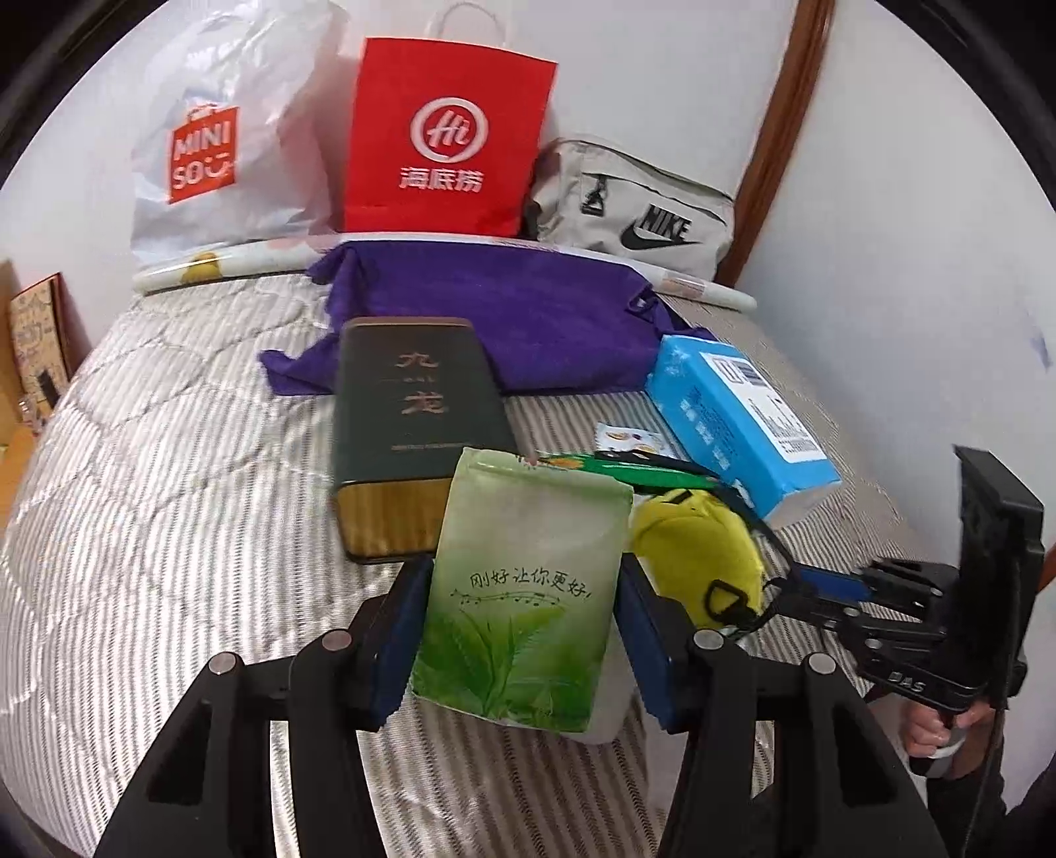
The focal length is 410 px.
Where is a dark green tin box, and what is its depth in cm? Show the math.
Position in the image: (415, 422)
Opposite edges: (332, 441), (515, 441)
Size in pixels = 515 − 332 = 183 px
Actual size ≈ 7.5 cm
Depth = focal length × actual size ÷ size in pixels = 410 × 7.5 ÷ 183 = 16.8 cm
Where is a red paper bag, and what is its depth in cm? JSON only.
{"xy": [442, 145], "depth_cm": 35.7}
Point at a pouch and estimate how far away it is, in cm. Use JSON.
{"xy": [693, 554], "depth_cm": 14.5}
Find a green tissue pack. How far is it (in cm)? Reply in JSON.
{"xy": [521, 587], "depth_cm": 10.1}
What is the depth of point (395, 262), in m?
0.358
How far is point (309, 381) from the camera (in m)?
0.233
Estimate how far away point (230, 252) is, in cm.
30.0
